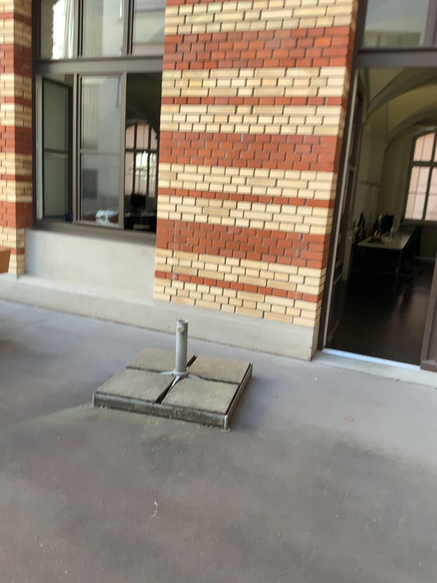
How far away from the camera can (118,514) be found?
208cm

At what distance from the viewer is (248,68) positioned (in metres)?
3.92

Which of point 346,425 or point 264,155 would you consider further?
point 264,155

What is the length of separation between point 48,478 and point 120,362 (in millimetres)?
1546

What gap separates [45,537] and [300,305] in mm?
2696

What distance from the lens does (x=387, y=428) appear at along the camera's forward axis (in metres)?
2.99

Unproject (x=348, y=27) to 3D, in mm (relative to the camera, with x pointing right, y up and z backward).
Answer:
(966, 1968, -3641)

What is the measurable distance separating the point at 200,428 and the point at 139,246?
2421 mm

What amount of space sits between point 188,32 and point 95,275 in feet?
7.99

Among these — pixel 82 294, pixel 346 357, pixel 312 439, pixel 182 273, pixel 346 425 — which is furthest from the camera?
pixel 82 294

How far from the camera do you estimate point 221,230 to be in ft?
13.9

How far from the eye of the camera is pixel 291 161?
3.92 meters

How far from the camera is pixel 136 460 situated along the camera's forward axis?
248 cm

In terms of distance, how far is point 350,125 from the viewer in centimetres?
394

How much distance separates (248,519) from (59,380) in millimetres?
1804

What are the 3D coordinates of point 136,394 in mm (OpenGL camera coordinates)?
(-522, -656, -3055)

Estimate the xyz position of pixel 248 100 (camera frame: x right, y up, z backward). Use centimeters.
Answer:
(23, 155, -396)

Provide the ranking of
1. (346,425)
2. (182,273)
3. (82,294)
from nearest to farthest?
(346,425) < (182,273) < (82,294)

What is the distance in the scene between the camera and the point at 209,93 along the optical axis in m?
4.08

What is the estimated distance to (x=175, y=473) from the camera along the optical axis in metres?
2.40

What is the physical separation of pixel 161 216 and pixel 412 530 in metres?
3.21

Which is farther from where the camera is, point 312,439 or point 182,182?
point 182,182

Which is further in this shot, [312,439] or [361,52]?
[361,52]
